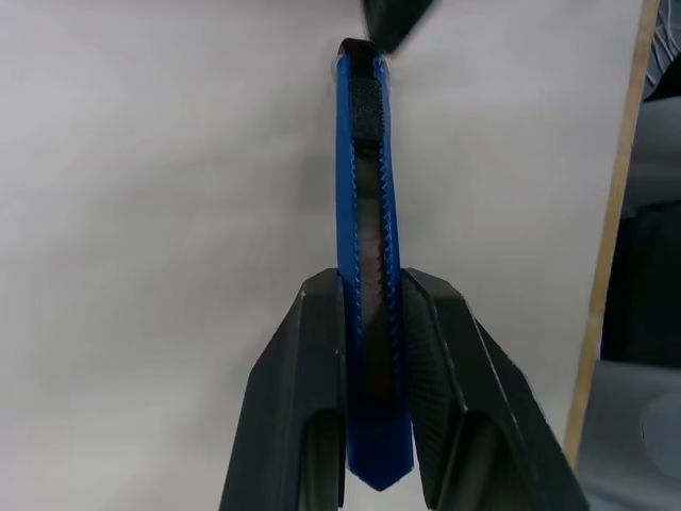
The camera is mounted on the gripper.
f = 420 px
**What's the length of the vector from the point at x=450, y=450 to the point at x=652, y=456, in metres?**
Roughly 0.301 m in a straight line.

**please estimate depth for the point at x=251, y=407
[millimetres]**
I'd say 62 mm.

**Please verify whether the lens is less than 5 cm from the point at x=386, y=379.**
no

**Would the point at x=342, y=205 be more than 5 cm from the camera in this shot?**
yes

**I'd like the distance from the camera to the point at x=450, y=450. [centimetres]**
It's roughly 6.3 cm from the lens.

